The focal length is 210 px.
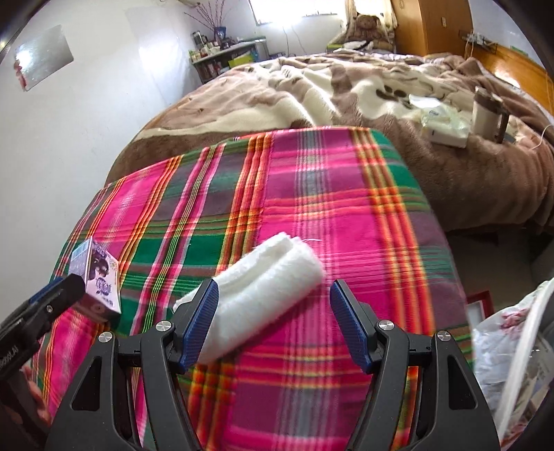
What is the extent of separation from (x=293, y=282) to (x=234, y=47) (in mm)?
2315

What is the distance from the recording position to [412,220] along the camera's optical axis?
0.143m

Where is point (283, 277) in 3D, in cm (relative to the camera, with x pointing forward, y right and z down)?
(12.1, 0.7, 2.7)

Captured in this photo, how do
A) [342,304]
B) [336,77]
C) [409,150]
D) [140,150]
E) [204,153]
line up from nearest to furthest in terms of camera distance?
[342,304] → [204,153] → [409,150] → [140,150] → [336,77]

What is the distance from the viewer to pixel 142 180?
11.64 inches

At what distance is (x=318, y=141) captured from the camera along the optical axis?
9.36 inches

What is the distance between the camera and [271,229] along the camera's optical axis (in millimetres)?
173

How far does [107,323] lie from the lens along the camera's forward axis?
6.01 inches

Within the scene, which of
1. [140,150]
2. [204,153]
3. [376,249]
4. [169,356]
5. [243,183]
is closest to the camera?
[169,356]

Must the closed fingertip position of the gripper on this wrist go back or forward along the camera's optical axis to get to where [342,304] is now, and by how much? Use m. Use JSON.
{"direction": "back", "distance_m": 0.035}

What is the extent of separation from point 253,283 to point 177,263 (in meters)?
0.092

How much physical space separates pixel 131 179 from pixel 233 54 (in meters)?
2.187

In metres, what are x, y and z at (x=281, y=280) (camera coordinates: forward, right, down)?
(0.121, 0.006, 0.029)

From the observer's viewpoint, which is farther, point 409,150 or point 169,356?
point 409,150

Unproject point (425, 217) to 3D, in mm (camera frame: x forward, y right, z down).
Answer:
(143, 128, -11)

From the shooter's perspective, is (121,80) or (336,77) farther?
(121,80)

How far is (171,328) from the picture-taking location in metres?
0.072

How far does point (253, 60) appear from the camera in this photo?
1595 millimetres

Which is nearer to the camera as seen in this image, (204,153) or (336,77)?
(204,153)

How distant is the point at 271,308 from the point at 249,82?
932 millimetres

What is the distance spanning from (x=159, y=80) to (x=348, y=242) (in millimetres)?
1965

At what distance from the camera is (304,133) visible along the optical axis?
0.247 metres

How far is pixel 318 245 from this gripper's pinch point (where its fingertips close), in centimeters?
4.8

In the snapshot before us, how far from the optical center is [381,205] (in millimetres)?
160

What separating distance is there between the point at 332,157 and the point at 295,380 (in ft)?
0.673

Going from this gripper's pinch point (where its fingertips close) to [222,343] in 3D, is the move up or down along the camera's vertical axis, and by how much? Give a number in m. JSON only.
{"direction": "down", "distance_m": 0.031}

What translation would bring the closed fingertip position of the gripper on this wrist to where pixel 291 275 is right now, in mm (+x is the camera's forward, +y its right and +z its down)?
(-8, 10, -10)
